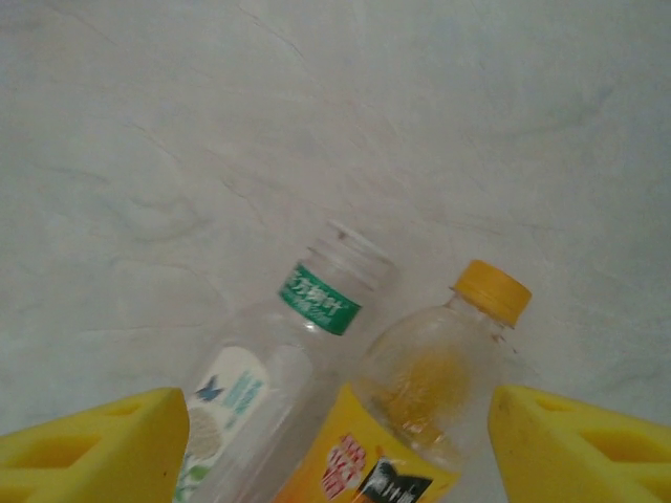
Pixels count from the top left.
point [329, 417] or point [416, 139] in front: point [329, 417]
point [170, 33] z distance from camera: 31 cm
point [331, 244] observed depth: 20 cm
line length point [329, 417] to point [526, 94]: 20 cm
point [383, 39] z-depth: 26 cm
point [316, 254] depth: 20 cm
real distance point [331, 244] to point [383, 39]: 15 cm
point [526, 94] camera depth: 22 cm
